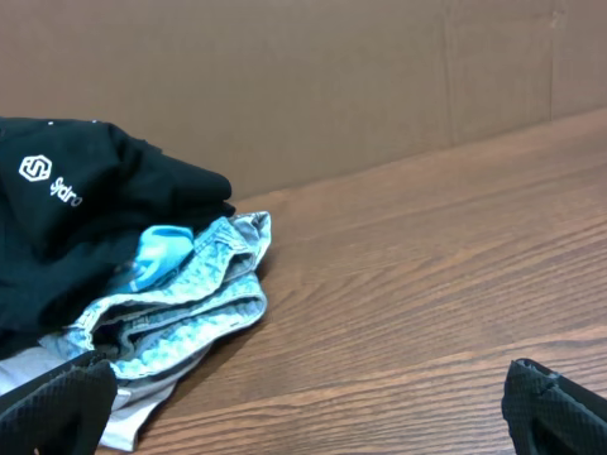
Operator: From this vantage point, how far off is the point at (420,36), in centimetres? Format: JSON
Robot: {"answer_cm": 53.3}
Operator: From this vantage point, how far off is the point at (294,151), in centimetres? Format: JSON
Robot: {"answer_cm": 60.9}
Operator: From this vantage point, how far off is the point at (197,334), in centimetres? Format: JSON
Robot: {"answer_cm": 33.0}
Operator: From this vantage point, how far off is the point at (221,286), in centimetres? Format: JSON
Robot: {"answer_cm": 36.1}
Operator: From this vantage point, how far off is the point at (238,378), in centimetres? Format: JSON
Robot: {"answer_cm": 32.8}
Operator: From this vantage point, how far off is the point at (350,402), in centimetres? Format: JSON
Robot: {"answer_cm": 28.1}
